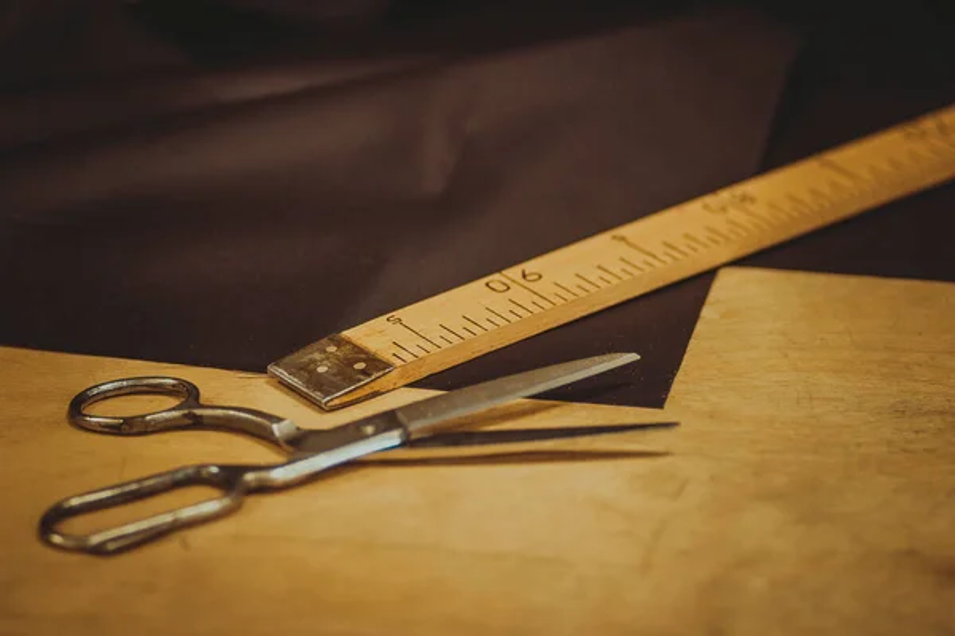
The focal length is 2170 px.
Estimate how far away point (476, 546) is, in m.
0.724
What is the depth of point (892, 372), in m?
0.836
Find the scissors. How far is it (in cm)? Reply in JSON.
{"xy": [293, 444], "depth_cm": 74.9}
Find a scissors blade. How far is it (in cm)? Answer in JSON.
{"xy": [529, 434], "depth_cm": 75.5}
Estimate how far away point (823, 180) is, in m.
1.018
